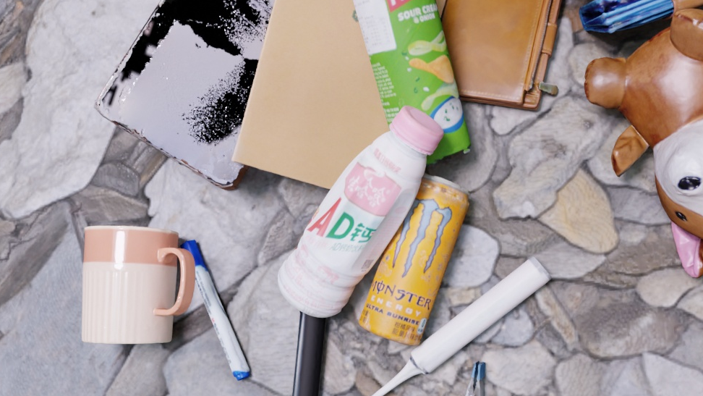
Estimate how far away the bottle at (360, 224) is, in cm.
56.5
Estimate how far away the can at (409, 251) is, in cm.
58.9
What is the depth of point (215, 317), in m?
0.635
